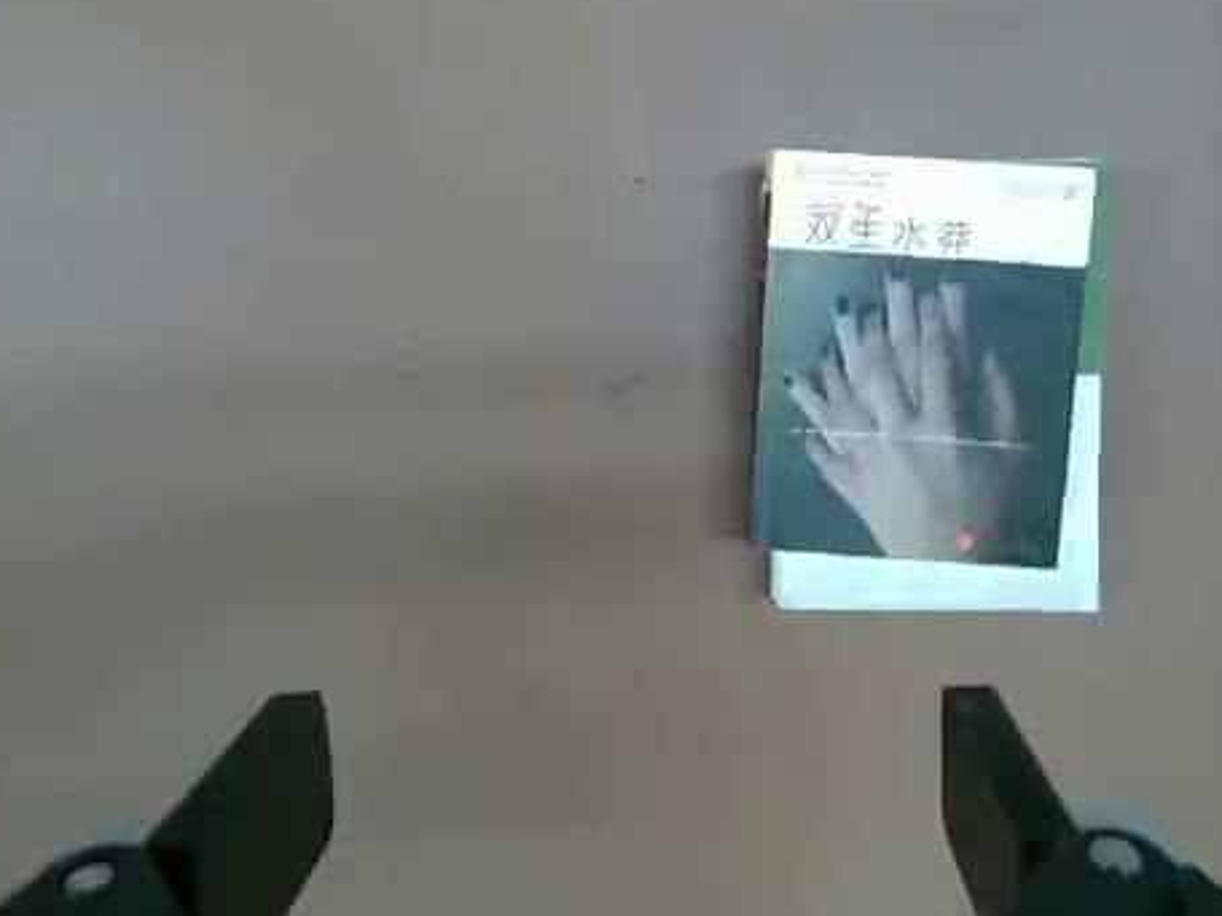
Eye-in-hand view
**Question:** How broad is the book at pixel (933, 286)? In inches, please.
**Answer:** Approximately 7.2in

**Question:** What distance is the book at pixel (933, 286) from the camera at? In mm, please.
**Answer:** Approximately 537mm

